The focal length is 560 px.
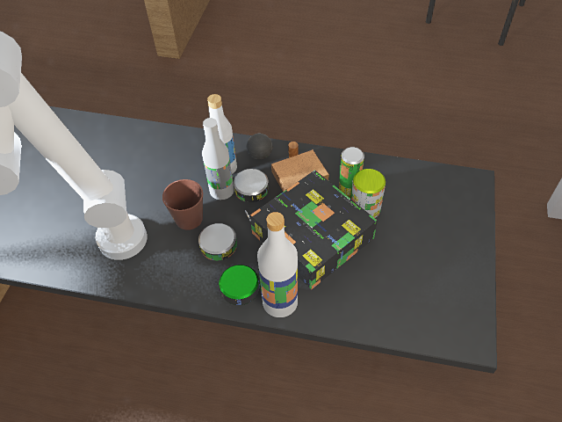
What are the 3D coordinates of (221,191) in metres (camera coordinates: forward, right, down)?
(1.369, -0.142, -0.048)

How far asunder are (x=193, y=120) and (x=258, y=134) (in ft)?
3.595

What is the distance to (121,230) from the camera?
125.3cm

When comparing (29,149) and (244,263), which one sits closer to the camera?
(244,263)

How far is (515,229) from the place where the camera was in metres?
2.071

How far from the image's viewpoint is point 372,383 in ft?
5.712

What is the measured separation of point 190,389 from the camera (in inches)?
68.98

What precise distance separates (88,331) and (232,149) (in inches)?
35.23

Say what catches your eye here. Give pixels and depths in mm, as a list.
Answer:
- box (318, 226): 1249 mm
- cup (184, 200): 1356 mm
- can (369, 190): 1259 mm

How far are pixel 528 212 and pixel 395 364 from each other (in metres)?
0.829

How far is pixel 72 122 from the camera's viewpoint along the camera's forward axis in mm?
1571

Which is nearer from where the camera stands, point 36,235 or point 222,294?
point 222,294

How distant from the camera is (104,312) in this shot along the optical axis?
192.0 centimetres

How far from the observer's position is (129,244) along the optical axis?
128.0 centimetres

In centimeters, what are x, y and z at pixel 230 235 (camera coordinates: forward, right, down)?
(128.7, -11.4, 5.5)

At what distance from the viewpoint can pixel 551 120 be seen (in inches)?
94.91

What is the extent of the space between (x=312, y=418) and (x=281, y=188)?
28.96 inches
